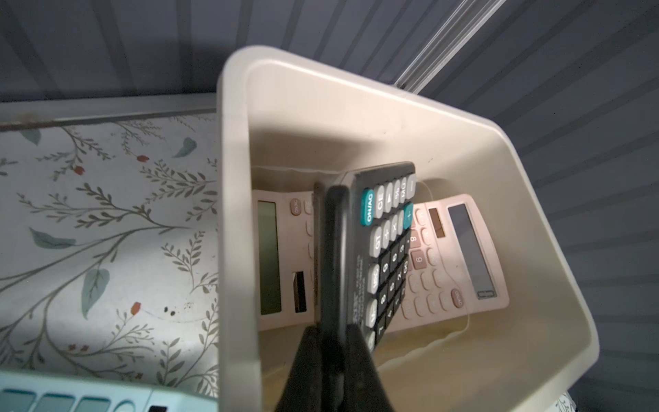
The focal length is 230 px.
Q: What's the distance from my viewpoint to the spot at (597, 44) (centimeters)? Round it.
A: Roughly 30 centimeters
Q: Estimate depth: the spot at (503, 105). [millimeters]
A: Roughly 394 millimeters
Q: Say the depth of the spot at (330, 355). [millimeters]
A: Roughly 72 millimeters
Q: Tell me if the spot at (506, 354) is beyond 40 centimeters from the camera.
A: Nope
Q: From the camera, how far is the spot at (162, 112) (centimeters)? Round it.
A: Roughly 24 centimeters
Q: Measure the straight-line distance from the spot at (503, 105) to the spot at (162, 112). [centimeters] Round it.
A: Roughly 50 centimeters
